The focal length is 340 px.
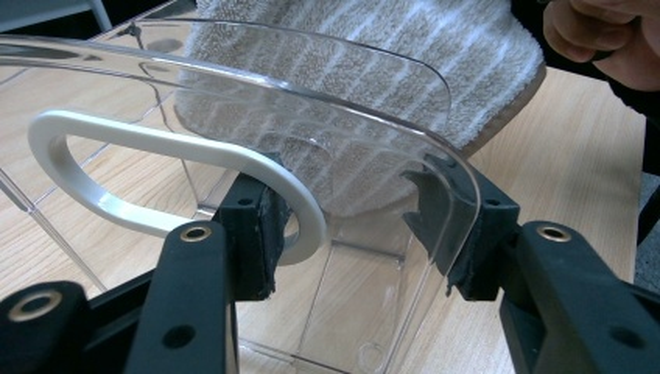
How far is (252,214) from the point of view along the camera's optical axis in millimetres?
77

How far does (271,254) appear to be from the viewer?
8.5 centimetres

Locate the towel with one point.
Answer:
[372, 70]

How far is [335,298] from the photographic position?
0.622ft

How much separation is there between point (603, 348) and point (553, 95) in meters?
0.385

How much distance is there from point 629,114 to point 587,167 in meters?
0.116

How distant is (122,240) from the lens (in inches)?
8.41

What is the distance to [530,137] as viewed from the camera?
0.983ft

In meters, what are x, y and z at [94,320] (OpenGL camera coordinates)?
(-0.043, -0.024, -0.061)

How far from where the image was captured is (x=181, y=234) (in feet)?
0.235

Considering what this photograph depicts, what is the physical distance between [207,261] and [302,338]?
0.127 m

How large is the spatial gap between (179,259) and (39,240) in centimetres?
21.6

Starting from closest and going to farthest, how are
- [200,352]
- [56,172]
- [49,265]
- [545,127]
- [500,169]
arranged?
[200,352] → [56,172] → [49,265] → [500,169] → [545,127]

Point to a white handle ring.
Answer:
[115, 156]

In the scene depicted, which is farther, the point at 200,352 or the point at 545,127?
the point at 545,127

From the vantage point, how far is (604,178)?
264 millimetres

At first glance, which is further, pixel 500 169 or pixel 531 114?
pixel 531 114

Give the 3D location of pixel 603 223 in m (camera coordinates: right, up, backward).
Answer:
(0.189, -0.025, -0.232)

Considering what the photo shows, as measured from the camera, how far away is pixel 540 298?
6.0 cm
